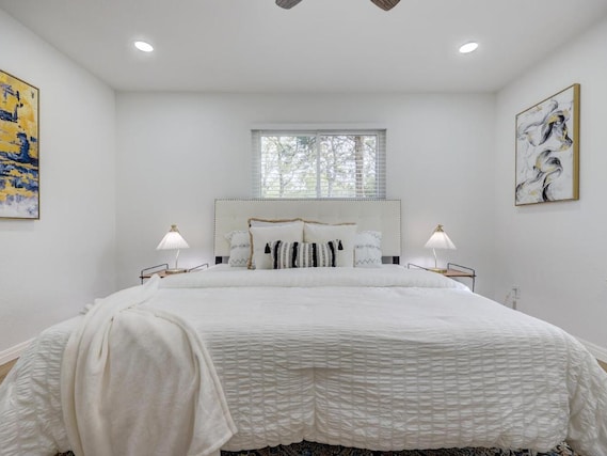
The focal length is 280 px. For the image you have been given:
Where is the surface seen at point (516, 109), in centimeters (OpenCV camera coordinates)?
(224, -124, 290)

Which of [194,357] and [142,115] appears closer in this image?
[194,357]

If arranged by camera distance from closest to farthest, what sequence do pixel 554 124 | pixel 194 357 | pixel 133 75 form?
pixel 194 357 < pixel 554 124 < pixel 133 75

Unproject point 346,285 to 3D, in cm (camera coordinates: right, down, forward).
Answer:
(29, 39, 187)

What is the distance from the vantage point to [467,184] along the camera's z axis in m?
3.23

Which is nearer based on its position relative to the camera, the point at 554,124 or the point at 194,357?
the point at 194,357

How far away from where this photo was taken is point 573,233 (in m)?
2.29

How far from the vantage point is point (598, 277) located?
2.09 metres

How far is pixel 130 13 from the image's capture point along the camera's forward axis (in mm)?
2019

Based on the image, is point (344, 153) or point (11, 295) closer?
point (11, 295)

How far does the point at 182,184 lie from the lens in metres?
3.25

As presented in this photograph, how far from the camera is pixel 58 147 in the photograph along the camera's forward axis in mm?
2569

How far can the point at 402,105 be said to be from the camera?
3207mm

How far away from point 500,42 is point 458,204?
62.3 inches

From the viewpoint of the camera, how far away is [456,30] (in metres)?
2.16

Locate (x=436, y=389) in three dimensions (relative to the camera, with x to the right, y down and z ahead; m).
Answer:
(0.49, 0.59, 1.02)

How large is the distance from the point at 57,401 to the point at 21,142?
219cm

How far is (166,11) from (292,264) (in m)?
2.06

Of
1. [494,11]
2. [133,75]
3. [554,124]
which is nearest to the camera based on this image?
[494,11]

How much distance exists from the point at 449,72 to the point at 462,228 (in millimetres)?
1670

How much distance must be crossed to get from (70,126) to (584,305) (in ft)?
15.6

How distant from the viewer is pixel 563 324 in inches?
93.1

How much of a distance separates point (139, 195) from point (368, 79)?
2.86m
